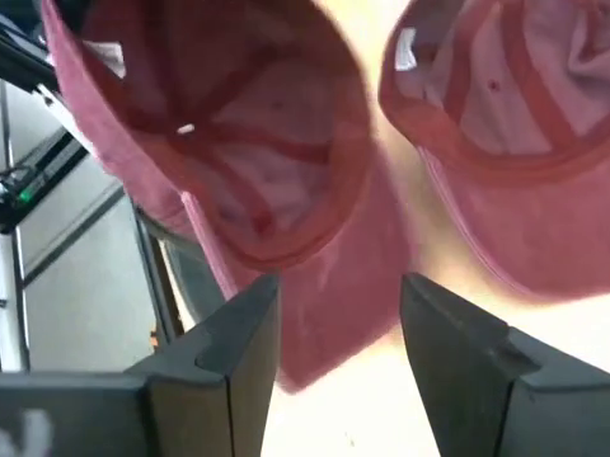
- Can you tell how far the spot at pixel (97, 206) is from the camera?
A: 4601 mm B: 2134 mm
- B
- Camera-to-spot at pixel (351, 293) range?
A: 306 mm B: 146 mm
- A
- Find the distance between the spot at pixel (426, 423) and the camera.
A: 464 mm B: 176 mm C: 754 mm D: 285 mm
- D
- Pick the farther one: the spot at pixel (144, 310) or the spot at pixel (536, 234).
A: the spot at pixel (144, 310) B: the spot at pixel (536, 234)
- A
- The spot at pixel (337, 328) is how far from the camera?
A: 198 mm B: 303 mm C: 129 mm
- B
